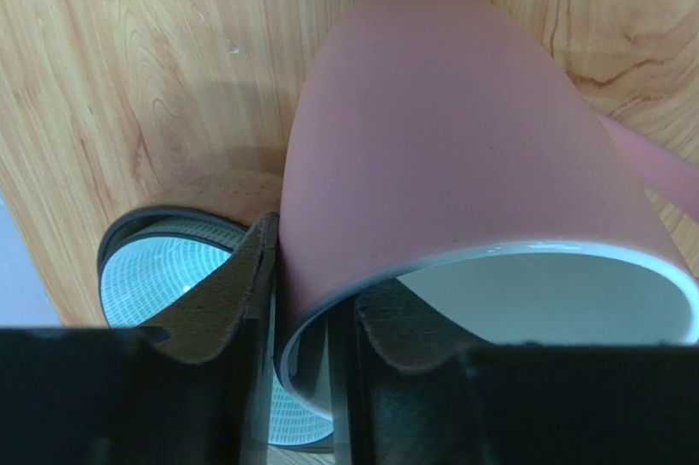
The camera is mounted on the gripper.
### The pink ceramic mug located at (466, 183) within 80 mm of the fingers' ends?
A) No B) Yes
B) Yes

